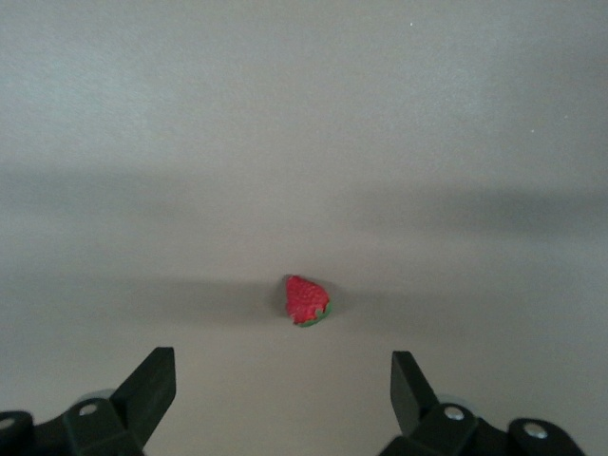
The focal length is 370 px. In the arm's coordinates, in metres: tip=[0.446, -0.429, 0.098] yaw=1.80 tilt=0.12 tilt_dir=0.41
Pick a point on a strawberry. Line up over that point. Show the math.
Strawberry: pixel (309, 306)
Spot straight below the gripper: (289, 295)
Gap right in the picture ≈ 0.013 m
Gap up in the picture ≈ -0.006 m
Picture right, in the arm's axes = (cos(yaw), sin(yaw)) = (cos(1.80), sin(1.80)) = (-0.227, 0.974)
Picture up, in the arm's axes = (-sin(yaw), cos(yaw)) = (-0.974, -0.227)
Move = gap right × picture right + gap up × picture up = 0.013 × (-0.227, 0.974) + (-0.006) × (-0.974, -0.227) = (0.003, 0.014) m
Target = tip + move = (0.446, -0.429) + (0.003, 0.014) = (0.449, -0.415) m
Distance to move = √(0.003² + 0.014²) = 0.014 m
Lined up before moving (within 0.02 m)? 0.014 < 0.02, so yes
